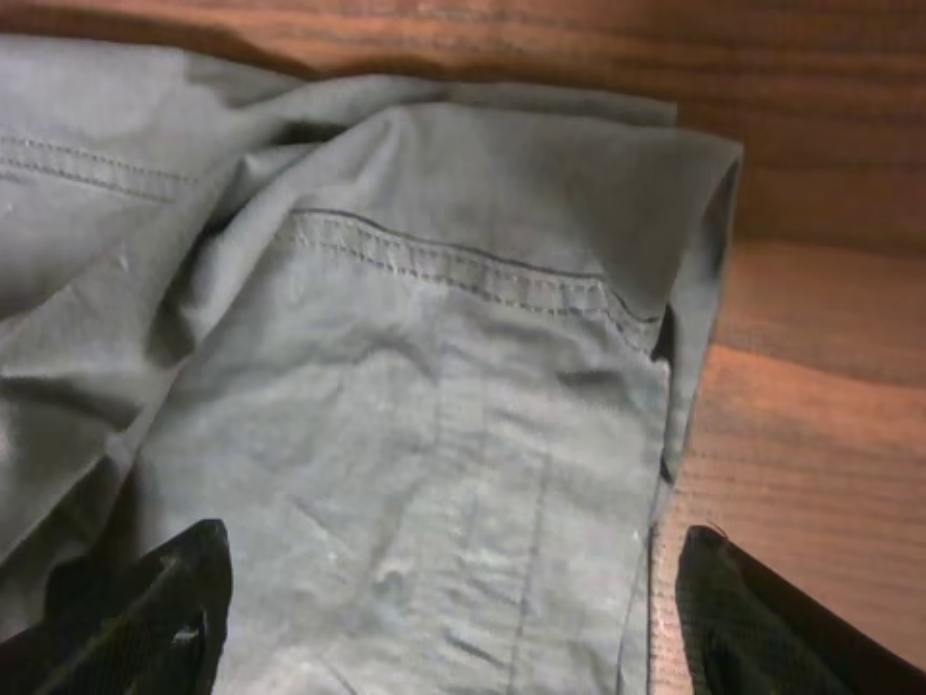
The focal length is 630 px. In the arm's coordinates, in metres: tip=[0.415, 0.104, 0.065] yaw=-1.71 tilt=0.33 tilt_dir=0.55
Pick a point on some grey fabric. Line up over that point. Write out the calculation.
Grey fabric: at (261, 296)
Spot straight below the gripper: (515, 430)
Gap right in the picture: about -0.070 m
Gap up in the picture: about 0.034 m
Picture right, in the arm's axes = (cos(yaw), sin(yaw)) = (cos(-1.71), sin(-1.71)) = (-0.139, -0.990)
Picture up, in the arm's axes = (-sin(yaw), cos(yaw)) = (0.990, -0.139)
Move = gap right * picture right + gap up * picture up = -0.070 * (-0.139, -0.990) + 0.034 * (0.990, -0.139) = (0.043, 0.065) m
Goal = tip + move = (0.415, 0.104) + (0.043, 0.065) = (0.458, 0.169) m
Distance to move = sqrt(0.043^2 + 0.065^2) = 0.078 m
Lined up before the move (within 0.02 m)? 0.078 >= 0.02, so no
